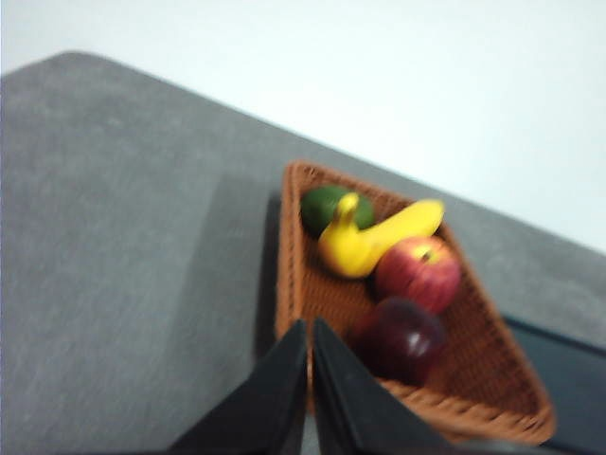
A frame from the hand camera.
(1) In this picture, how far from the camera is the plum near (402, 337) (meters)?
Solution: 0.286 meters.
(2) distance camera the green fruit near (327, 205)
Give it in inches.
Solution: 16.6 inches.
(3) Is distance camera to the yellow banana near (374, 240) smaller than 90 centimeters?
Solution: Yes.
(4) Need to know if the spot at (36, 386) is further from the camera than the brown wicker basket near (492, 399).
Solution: No.
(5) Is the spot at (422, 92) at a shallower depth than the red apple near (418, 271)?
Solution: No.
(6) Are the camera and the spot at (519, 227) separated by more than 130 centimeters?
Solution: No.
